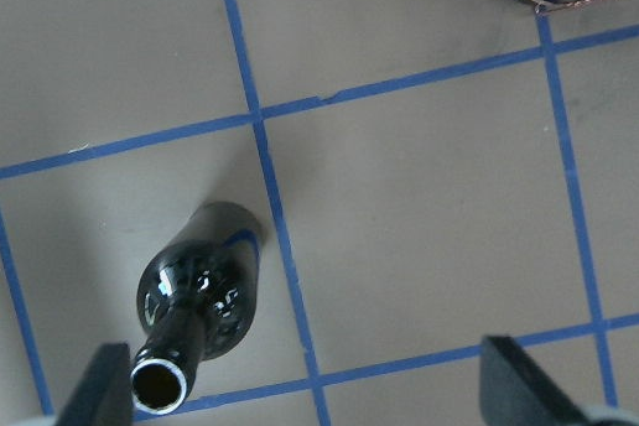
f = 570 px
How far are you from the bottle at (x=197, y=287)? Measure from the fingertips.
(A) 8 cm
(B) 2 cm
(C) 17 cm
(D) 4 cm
(C)
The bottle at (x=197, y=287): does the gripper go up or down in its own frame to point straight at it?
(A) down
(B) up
(A)
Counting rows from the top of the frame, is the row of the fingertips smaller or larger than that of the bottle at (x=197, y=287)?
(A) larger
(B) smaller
(A)
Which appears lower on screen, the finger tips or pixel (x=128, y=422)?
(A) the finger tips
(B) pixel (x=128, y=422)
(B)
